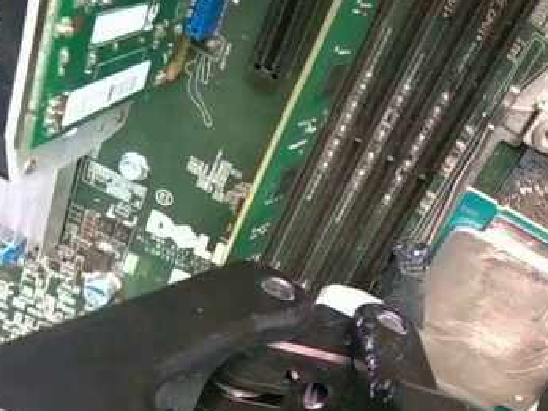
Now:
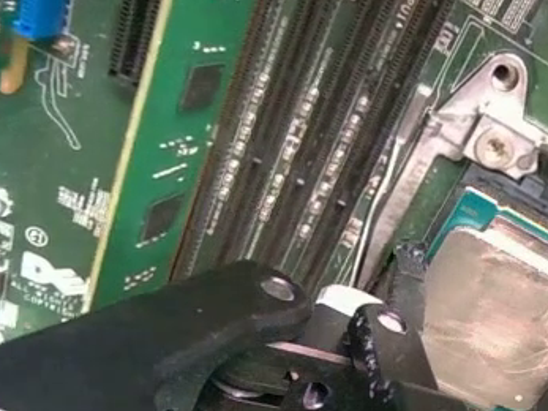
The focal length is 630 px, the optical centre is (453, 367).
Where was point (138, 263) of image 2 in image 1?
[262, 217]
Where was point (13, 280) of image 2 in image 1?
[138, 234]
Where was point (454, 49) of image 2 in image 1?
[520, 58]
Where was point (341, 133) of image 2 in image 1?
[425, 120]
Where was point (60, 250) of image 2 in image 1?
[182, 209]
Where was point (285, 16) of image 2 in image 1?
[390, 27]
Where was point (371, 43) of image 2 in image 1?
[458, 51]
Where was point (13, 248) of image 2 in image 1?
[143, 207]
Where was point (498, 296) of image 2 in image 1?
moved
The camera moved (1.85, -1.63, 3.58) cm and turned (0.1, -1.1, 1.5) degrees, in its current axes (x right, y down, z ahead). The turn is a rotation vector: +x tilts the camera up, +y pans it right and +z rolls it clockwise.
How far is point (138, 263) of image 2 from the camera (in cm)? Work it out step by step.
Same point in image 1: (262, 217)
Lens distortion: small
With the camera's turn undone = (262, 217) rotated by (-0.1, 1.1, -1.5) degrees = (271, 224)
Parallax in x = 271 - 138 = 133 px
Pixels from centre = 271 - 453 = -182 px
Depth = (focal length × move right - pixels from centre × move ahead) / parallax = (630 × 1.85 - (-182) × 3.58) / 133 = (1165.5 - (-651.56)) / 133 = 1817.06 / 133 = 13.7 cm
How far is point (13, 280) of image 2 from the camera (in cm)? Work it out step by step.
Same point in image 1: (138, 234)
Lens distortion: too large to triangulate
Depth ≈ 16.1 cm
